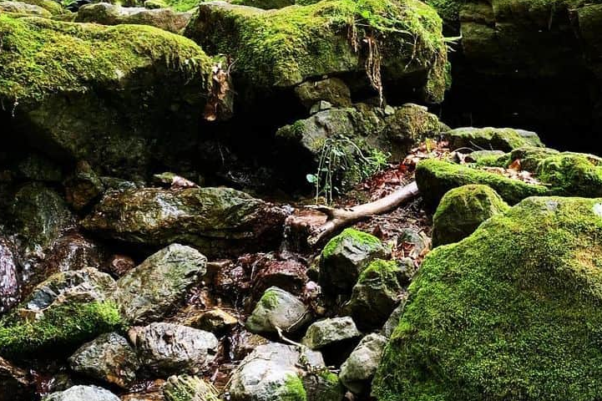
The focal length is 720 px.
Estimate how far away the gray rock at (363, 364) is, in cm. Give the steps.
Edge pixels: (375, 332), (348, 392)
Physical size ≈ 40.1 cm
Apparent size = sqrt((375 - 348)^2 + (392 - 332)^2) = 66 px
Depth = focal length * physical size / apparent size = 720 * 40.1 / 66 = 437.5 cm
